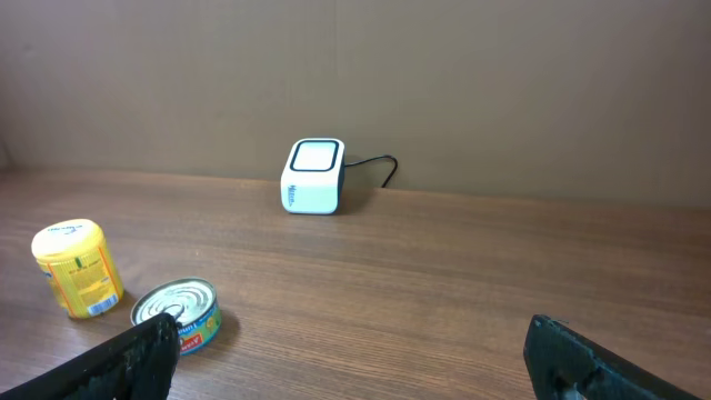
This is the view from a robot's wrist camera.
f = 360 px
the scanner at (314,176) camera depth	55 cm
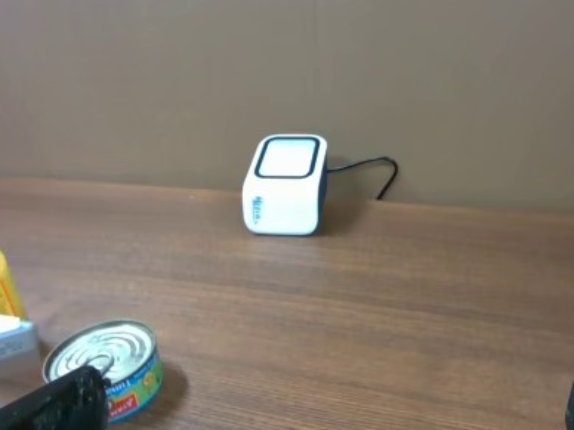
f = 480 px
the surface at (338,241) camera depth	54 cm
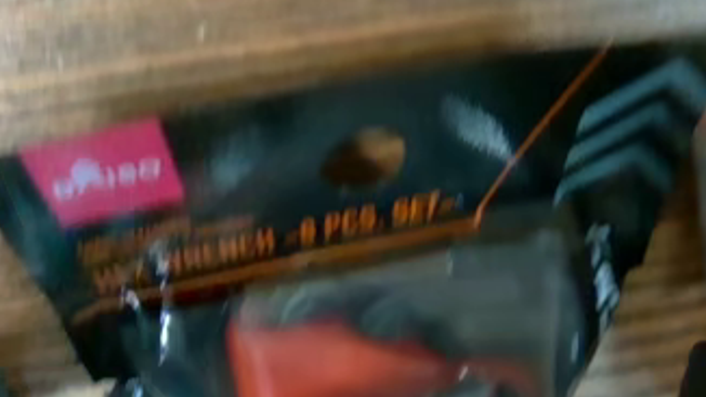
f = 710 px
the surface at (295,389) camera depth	9 cm
